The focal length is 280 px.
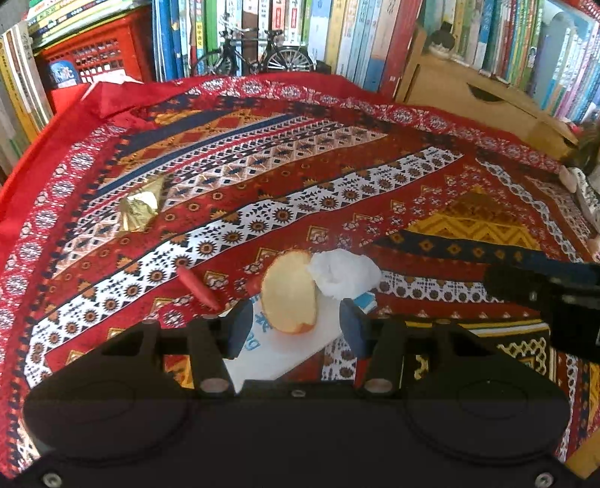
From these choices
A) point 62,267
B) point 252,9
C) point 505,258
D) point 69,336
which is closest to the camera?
point 69,336

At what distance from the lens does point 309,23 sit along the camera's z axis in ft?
1.023

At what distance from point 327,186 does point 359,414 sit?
0.236m

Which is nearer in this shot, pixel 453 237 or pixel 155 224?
pixel 155 224

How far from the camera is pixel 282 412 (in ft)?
0.166

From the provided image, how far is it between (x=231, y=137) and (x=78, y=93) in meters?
0.279

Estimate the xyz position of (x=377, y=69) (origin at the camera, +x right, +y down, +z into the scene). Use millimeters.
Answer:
(120, -255, 360)

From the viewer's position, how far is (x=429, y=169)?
303 millimetres

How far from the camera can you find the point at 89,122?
0.873 feet

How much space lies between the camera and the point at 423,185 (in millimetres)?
287

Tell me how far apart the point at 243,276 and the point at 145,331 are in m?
0.134

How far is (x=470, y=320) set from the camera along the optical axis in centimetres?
21.0

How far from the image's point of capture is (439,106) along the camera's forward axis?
1.139ft

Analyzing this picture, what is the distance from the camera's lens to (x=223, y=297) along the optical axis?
0.205m

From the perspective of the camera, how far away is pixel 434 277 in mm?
230

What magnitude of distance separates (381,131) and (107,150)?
1.115 ft

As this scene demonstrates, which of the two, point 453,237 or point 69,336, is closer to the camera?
point 69,336

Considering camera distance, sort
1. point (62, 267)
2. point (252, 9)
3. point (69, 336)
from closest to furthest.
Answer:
point (69, 336), point (62, 267), point (252, 9)

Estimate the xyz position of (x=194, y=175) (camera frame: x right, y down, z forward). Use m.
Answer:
(-0.105, -0.062, 0.264)

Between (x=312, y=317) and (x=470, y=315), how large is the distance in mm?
149

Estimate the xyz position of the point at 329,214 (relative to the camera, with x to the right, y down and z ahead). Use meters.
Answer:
(0.028, -0.021, 0.252)

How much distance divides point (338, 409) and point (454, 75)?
1.398 feet

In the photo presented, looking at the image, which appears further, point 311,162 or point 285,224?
point 311,162
